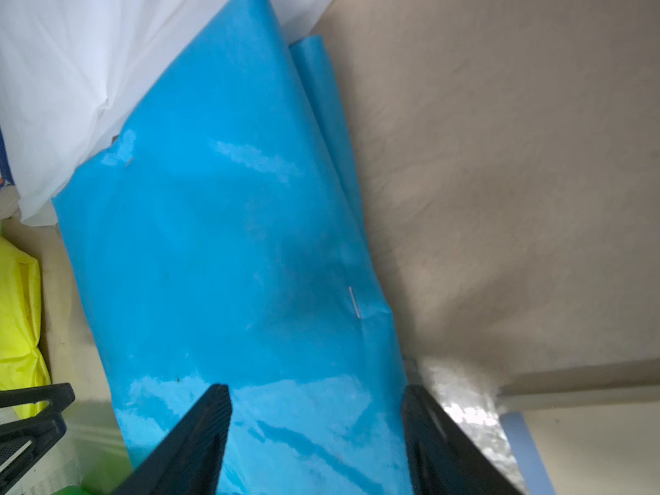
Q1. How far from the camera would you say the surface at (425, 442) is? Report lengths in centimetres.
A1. about 8.2 cm

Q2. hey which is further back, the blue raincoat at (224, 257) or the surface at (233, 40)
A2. the blue raincoat at (224, 257)

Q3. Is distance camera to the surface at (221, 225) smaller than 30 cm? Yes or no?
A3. yes

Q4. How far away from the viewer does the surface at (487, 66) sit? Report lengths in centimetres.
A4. about 9.2 cm

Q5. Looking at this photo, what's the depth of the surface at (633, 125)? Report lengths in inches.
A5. about 3.1 in

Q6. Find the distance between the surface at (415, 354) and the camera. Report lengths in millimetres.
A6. about 115 mm

